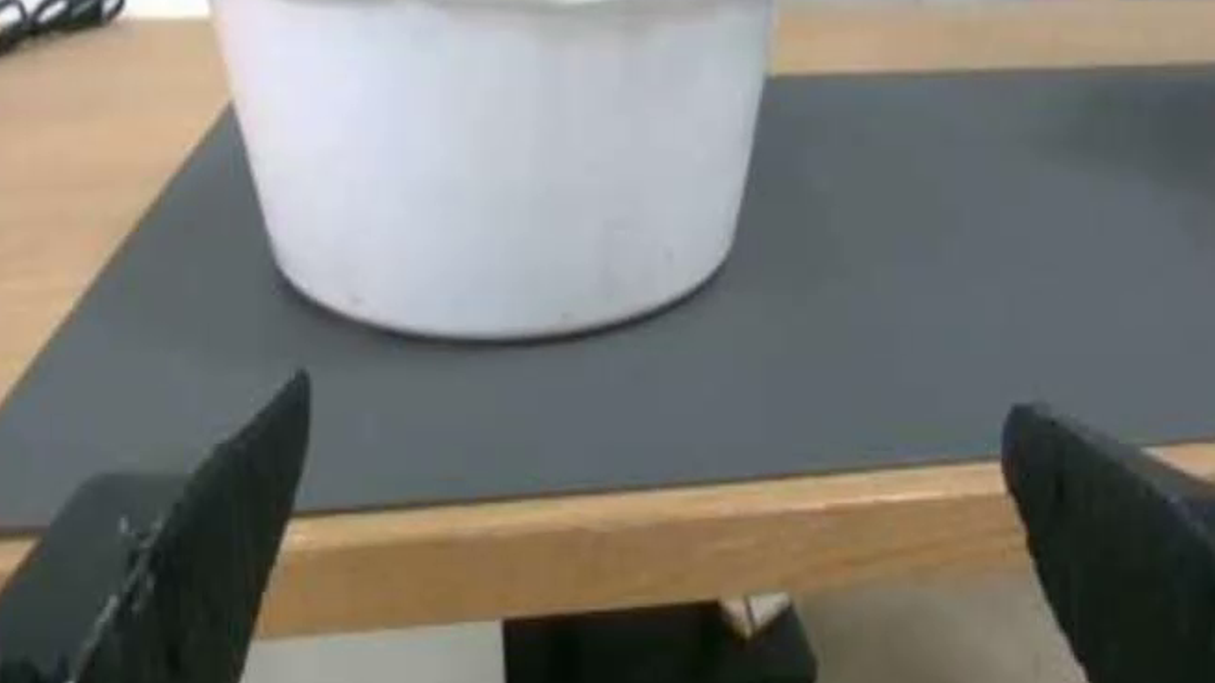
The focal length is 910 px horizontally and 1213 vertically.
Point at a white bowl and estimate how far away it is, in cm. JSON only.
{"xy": [501, 114], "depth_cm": 28.5}
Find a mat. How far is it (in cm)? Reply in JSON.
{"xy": [993, 242], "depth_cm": 40.9}
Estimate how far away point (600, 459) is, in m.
0.282
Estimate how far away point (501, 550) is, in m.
0.270
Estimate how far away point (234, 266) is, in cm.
38.2
